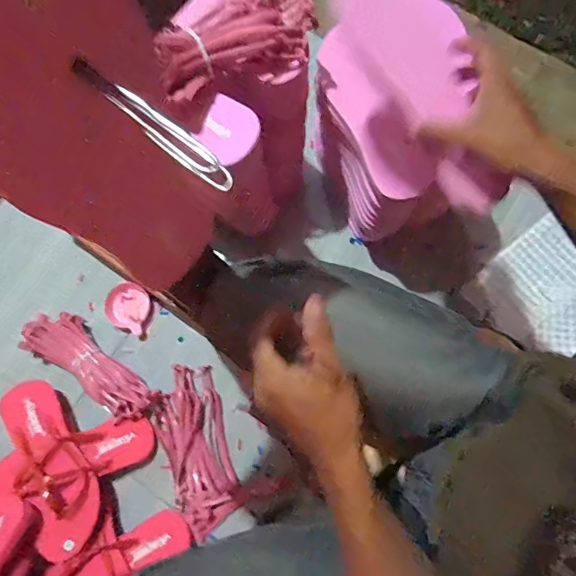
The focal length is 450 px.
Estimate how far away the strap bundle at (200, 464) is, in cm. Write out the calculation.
Endpoints: (174, 366), (220, 523)
Real size: about 24.8 cm
Size in the image = sqrt((220 - 174)^2 + (523 - 366)^2) = 164 px
Depth = focal length * real size / size in the image = 450 * 24.8 / 164 = 68.0 cm
